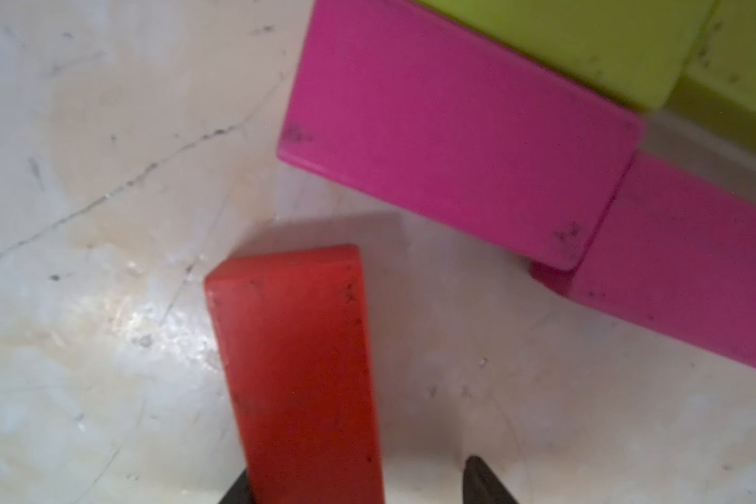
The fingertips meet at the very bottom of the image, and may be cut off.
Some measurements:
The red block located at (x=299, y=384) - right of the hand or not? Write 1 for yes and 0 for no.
0
